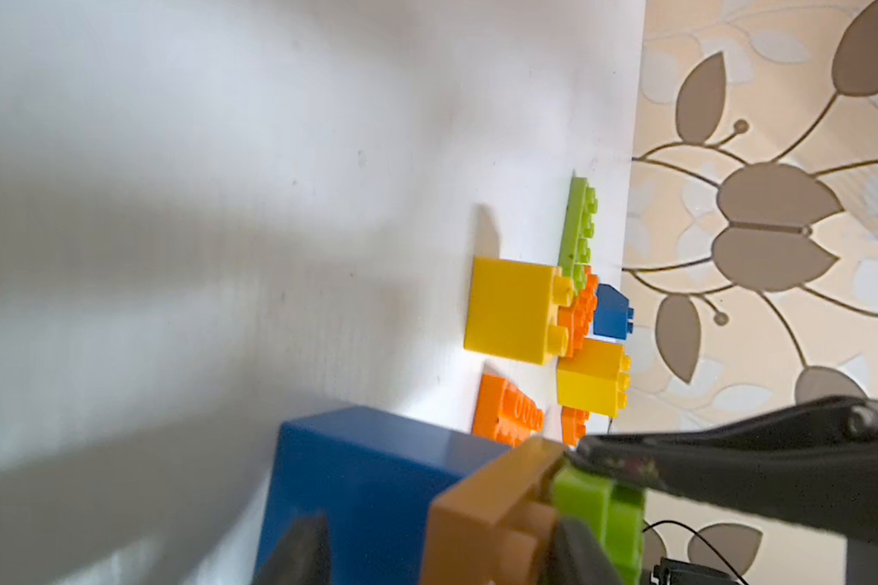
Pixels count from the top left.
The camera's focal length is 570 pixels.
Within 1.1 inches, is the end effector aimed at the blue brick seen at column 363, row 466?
Yes
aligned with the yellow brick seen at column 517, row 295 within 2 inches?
Yes
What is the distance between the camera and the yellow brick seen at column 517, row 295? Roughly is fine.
8 inches
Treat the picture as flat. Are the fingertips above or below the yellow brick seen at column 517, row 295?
Below
